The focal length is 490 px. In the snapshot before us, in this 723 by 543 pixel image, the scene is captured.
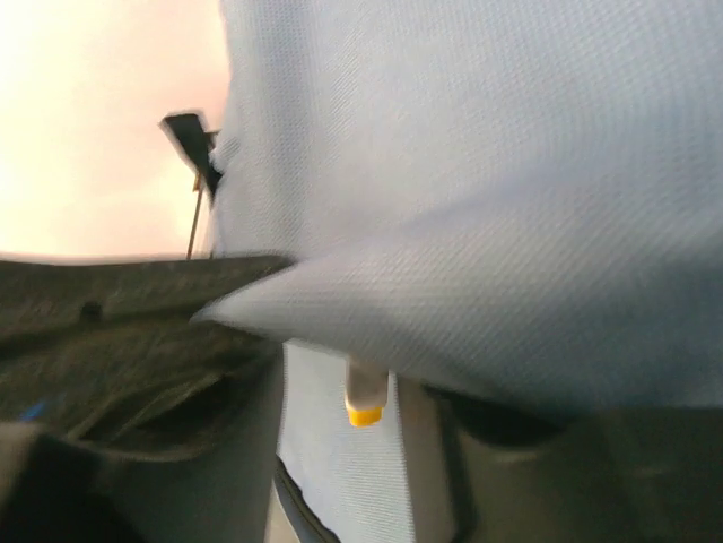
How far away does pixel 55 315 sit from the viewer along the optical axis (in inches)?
2.89

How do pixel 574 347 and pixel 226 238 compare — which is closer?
pixel 574 347

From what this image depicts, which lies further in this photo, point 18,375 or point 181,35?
point 181,35

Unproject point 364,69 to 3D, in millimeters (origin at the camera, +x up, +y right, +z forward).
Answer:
(42, 0, 102)

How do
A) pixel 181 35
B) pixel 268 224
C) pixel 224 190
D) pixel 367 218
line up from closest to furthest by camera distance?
pixel 367 218
pixel 268 224
pixel 224 190
pixel 181 35

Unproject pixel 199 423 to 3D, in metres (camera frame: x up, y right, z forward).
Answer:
(-0.024, -0.026, 0.076)

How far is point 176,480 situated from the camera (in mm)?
50

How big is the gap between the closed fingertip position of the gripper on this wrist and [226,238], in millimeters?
49

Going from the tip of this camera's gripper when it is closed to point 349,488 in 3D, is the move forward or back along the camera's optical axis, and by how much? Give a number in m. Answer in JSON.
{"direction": "forward", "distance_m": 0.046}

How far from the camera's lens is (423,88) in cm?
9.0

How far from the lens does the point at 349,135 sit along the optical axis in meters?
0.106

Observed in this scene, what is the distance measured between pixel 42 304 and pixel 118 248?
2.234 feet

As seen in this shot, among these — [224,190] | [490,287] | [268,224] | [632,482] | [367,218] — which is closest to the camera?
[632,482]

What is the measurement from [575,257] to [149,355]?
0.068 meters

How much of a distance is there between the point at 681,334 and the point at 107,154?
0.628 m

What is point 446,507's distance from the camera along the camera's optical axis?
0.237 feet

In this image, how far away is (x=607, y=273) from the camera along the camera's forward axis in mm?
72

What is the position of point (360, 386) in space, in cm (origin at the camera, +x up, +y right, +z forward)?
(-2.6, 0.0, 11.2)

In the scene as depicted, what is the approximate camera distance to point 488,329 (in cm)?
7.2

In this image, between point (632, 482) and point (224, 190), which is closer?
point (632, 482)

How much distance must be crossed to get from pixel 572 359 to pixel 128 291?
0.071m

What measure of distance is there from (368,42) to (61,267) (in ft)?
0.235

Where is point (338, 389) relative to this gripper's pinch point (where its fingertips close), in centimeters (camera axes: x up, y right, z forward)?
(-2.5, -0.3, 4.1)

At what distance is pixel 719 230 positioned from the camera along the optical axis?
0.073m

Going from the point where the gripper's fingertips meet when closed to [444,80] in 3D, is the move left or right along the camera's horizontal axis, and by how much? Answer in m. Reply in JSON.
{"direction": "right", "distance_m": 0.020}

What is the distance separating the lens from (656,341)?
0.251 ft

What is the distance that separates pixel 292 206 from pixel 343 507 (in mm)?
138
